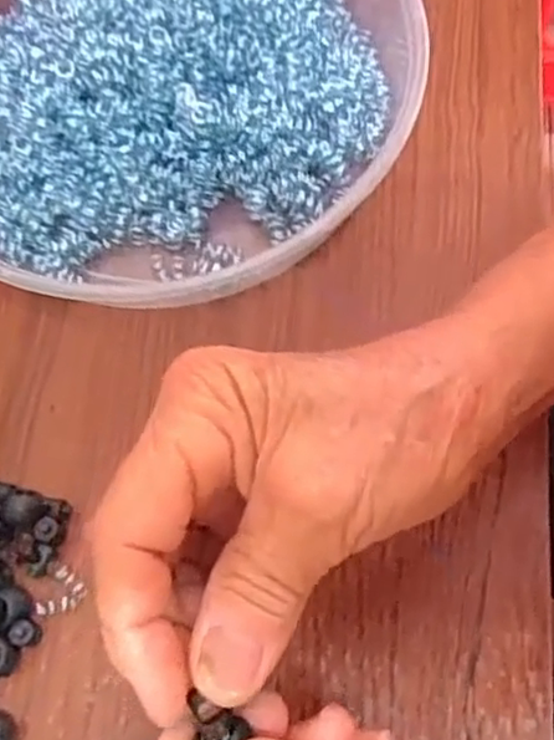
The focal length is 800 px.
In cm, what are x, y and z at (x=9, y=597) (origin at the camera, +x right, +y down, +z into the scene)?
(-9.3, 8.0, 28.6)

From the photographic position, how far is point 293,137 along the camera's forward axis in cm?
33.6

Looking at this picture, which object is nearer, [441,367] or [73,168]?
[441,367]

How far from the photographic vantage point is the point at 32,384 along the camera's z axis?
1.087 feet

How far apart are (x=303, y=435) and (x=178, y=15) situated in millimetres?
226

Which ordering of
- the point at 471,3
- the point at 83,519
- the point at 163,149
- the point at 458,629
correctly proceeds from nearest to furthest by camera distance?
the point at 458,629, the point at 83,519, the point at 163,149, the point at 471,3

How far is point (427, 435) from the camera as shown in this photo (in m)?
0.189

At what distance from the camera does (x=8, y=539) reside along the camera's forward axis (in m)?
0.300

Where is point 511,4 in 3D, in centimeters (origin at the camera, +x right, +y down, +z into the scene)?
(11.3, -17.5, 38.3)

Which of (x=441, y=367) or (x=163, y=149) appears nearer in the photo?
(x=441, y=367)

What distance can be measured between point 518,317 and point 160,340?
6.34 inches

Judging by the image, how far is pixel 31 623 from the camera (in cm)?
28.5

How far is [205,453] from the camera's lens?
0.624 ft

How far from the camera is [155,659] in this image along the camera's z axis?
0.182m

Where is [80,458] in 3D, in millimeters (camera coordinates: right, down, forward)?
(-77, 35, 319)

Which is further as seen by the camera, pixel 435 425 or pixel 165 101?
pixel 165 101

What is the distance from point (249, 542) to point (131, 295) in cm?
13.7

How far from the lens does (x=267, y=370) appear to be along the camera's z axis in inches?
7.67

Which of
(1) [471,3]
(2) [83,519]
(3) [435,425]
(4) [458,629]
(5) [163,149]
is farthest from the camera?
(1) [471,3]

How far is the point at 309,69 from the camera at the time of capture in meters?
0.342

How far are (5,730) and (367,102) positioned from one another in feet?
0.926

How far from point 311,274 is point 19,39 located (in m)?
0.174

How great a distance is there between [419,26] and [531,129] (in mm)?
67
